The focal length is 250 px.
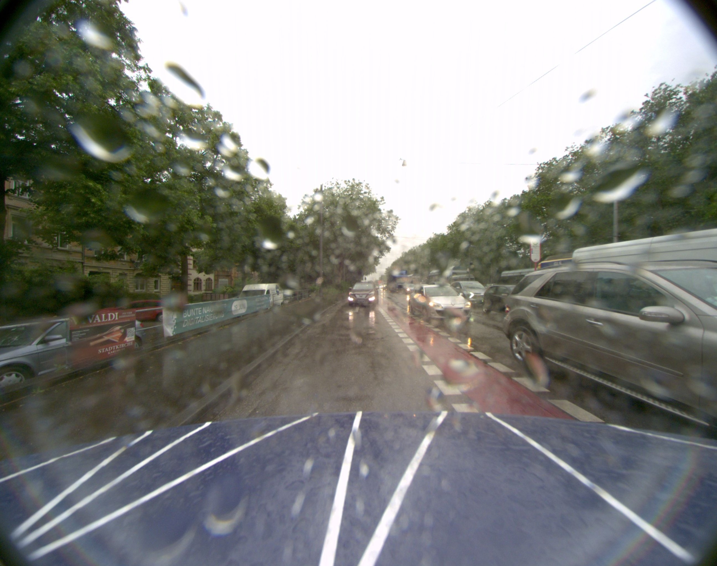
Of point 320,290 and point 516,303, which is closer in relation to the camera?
point 516,303

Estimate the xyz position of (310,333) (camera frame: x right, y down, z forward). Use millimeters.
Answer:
(-1709, 1631, 8703)

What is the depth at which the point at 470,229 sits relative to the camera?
56016mm

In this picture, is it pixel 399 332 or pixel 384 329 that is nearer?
pixel 399 332

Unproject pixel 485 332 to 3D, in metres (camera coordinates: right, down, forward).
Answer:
(4.07, 1.51, 8.18)

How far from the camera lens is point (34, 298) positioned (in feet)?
48.7

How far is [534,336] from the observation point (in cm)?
411

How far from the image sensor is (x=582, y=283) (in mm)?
3475

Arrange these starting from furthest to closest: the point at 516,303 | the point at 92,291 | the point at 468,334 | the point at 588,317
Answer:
the point at 92,291
the point at 468,334
the point at 516,303
the point at 588,317

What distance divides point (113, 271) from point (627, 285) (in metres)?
38.4

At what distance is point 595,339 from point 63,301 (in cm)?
2557

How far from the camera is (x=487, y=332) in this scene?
327 inches

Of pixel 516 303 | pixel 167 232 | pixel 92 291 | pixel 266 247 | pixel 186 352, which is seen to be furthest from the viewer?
pixel 266 247

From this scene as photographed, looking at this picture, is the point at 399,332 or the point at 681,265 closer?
the point at 681,265

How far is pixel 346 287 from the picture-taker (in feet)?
158

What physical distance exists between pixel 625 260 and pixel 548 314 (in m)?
3.80

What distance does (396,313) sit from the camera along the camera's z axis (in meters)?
13.4

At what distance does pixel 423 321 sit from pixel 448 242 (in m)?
57.5

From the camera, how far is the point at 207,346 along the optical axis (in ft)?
24.9

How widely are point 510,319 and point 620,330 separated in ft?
7.08

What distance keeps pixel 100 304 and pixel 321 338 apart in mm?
21206

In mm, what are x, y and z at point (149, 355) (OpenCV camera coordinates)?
(-4433, 1463, 5296)

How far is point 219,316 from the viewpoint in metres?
8.39
